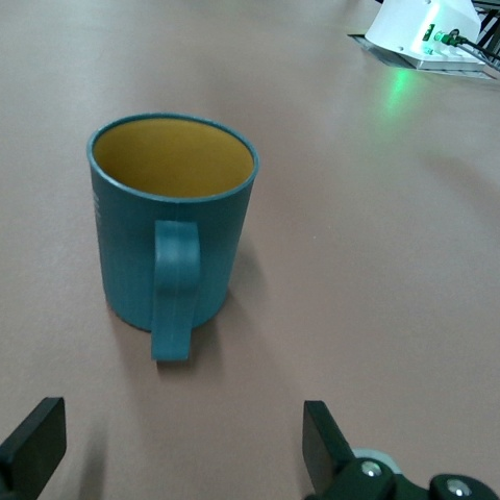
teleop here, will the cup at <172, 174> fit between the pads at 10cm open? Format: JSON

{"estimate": true}

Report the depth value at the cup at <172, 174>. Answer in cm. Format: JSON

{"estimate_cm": 22.8}

